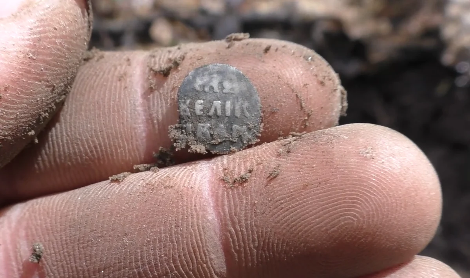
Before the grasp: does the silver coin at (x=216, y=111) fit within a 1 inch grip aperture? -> Yes
